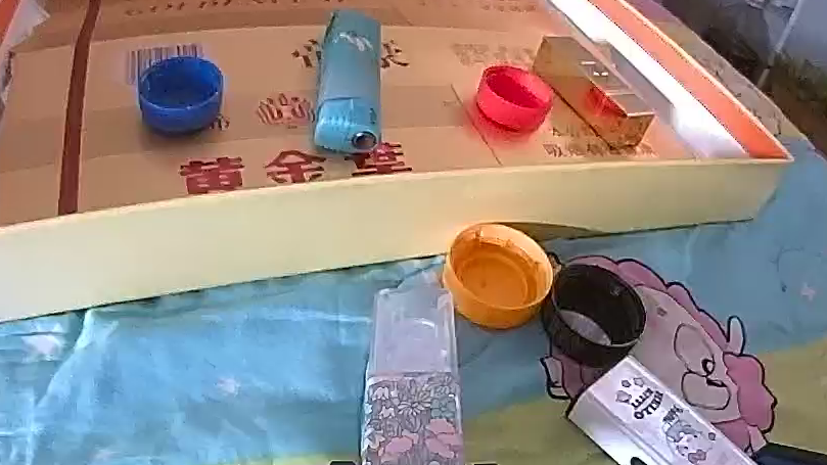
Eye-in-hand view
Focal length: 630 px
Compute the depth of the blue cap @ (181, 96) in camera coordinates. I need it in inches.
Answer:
8.0 inches.
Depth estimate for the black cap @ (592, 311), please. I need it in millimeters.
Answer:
180 millimeters.
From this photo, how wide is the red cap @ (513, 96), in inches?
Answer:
1.2 inches.
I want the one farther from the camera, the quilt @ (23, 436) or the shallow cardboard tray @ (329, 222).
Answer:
The shallow cardboard tray.
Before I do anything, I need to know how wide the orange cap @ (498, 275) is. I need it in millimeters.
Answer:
30 millimeters.
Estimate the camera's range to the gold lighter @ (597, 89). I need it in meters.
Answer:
0.245 meters.
